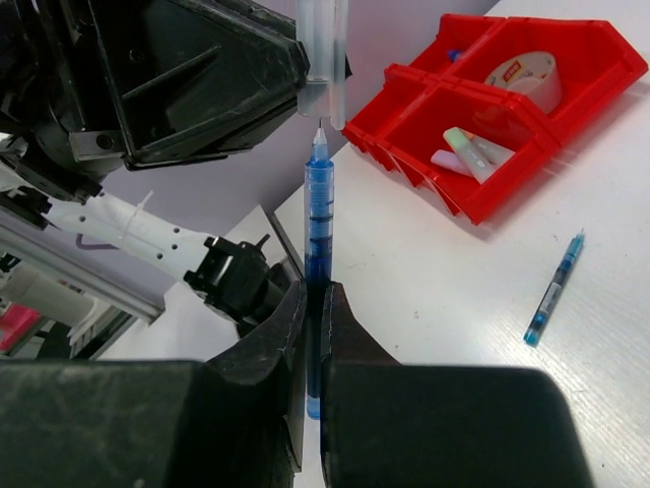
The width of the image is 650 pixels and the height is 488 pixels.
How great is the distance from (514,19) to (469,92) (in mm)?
127

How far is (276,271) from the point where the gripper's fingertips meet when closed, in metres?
0.479

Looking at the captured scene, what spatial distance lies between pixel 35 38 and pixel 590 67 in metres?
0.522

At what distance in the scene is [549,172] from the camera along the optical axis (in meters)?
0.438

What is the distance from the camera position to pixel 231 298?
45.2cm

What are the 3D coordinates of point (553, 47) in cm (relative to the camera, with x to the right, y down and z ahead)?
(26.5, -23.4, 47.7)

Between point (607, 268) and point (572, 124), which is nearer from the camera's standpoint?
point (607, 268)

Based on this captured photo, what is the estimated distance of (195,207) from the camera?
737mm

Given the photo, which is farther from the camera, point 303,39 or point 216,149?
point 216,149

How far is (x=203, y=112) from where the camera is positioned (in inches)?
5.62

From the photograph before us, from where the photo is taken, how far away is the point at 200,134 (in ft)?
0.461

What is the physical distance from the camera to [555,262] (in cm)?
37.7

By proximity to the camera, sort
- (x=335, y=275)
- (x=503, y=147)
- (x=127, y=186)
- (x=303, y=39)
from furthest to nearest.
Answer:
(x=127, y=186) > (x=335, y=275) > (x=503, y=147) > (x=303, y=39)

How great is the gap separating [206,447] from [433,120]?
0.548 meters

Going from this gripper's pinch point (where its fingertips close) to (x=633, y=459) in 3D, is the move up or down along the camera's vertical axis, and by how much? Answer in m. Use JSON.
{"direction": "down", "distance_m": 0.129}

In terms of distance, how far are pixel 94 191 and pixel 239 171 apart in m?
0.452

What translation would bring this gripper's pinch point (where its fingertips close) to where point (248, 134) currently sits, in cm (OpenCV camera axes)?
(-2.8, -6.1, 0.7)

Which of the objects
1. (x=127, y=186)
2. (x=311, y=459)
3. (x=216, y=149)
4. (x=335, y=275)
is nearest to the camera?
(x=311, y=459)

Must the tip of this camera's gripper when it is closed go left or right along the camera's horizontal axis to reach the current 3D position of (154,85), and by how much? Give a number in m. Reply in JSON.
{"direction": "left", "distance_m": 0.060}

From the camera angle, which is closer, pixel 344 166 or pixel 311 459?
pixel 311 459

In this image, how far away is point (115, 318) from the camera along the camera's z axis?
35.51 inches

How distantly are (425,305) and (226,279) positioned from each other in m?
0.223

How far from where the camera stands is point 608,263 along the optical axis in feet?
1.142

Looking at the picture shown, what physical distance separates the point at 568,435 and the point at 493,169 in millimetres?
465

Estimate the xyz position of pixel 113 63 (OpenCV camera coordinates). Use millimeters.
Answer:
(-82, -66, 146)

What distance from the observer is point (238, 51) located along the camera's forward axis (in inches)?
4.91

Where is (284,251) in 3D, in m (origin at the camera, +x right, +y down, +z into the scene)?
(-0.079, 0.017, 0.646)
